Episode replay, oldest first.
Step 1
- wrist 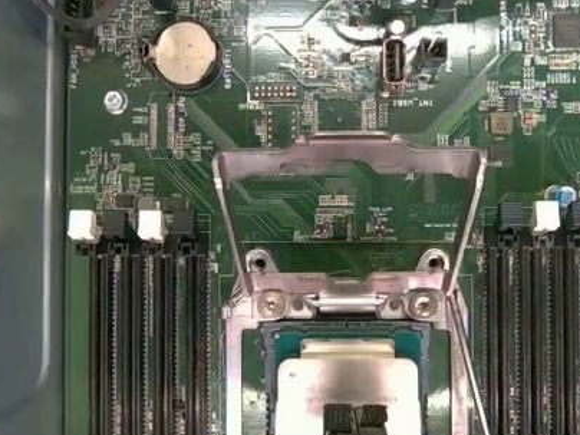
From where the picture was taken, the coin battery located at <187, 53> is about 0.179 m away.
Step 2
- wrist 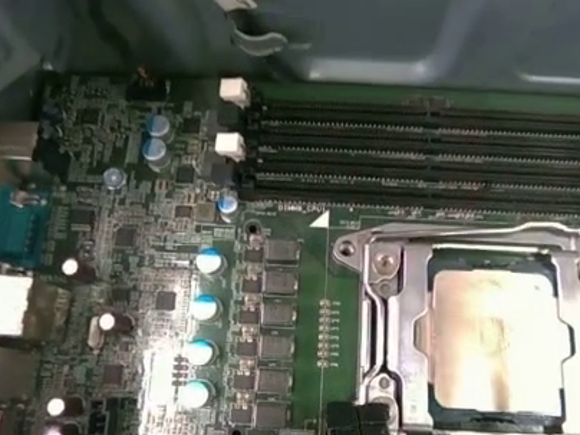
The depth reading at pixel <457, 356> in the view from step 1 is 0.174 m.
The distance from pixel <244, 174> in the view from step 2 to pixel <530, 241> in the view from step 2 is 0.099 m.
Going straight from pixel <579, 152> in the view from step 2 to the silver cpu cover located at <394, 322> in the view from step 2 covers 0.091 m.
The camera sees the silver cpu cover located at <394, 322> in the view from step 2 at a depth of 0.179 m.
